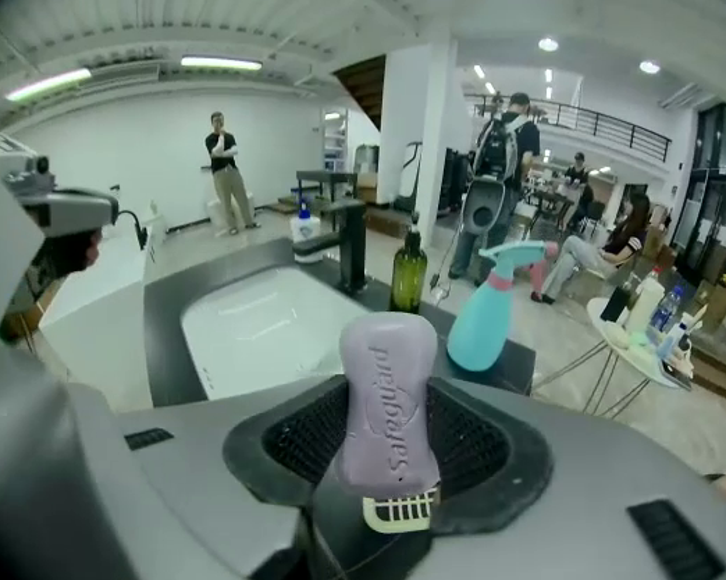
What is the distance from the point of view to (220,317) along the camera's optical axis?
37.2 centimetres

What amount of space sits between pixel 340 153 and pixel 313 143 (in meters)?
0.766

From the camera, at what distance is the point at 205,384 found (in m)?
0.254

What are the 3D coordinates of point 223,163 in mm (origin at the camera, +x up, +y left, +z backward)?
(1726, 2012, -2428)

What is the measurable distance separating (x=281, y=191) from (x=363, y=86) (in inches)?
112.04

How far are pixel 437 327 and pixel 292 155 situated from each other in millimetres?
5318

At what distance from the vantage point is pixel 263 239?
2805mm

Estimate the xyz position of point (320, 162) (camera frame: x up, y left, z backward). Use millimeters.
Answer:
(3226, 1140, -4814)

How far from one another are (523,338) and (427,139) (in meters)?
2.245

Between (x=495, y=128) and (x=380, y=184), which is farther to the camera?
(x=380, y=184)

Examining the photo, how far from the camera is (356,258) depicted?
442mm

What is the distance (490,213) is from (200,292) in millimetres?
1776

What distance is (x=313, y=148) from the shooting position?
449.3cm

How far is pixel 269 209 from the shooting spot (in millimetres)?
4306

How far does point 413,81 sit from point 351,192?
203.1cm

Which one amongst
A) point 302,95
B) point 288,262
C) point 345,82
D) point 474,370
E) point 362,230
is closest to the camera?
point 474,370

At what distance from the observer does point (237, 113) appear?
3.026 m

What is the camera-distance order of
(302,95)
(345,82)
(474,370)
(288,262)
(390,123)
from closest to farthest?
(474,370), (288,262), (390,123), (345,82), (302,95)

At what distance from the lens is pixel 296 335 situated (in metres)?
0.345

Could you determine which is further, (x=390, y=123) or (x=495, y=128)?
(x=390, y=123)

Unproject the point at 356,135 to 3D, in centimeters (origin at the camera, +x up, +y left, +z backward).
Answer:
(383.8, 23.7, -451.2)

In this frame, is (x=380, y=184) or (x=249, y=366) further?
(x=380, y=184)

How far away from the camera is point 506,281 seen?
0.226 m
